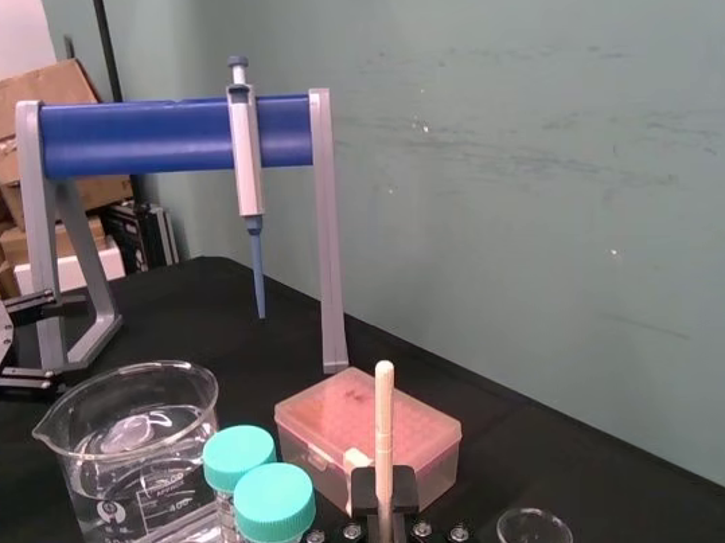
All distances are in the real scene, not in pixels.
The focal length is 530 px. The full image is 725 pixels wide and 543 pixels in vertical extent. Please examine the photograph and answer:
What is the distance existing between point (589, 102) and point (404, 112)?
12.39 inches

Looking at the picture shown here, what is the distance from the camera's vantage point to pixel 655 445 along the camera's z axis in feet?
2.31

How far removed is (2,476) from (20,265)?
4.736 feet

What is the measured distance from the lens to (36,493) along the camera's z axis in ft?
1.28

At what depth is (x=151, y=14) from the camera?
149.1 centimetres

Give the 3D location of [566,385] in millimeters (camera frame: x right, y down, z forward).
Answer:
(303, 169, 785)

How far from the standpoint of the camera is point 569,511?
36.3cm

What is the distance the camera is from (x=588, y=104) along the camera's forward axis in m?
0.66

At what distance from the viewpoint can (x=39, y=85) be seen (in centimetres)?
160.6

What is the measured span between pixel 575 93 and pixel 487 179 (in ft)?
0.56

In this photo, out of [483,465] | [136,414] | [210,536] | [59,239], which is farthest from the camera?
[59,239]

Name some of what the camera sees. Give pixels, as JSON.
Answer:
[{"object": "rod", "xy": [384, 425]}]

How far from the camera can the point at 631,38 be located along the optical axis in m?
0.60

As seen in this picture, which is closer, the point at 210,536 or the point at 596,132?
the point at 210,536

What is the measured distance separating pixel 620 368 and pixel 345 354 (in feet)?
1.33

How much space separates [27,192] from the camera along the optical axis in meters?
0.49

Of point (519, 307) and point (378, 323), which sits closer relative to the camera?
point (519, 307)

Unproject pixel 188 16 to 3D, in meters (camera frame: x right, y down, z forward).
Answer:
(-0.437, -0.641, 1.337)
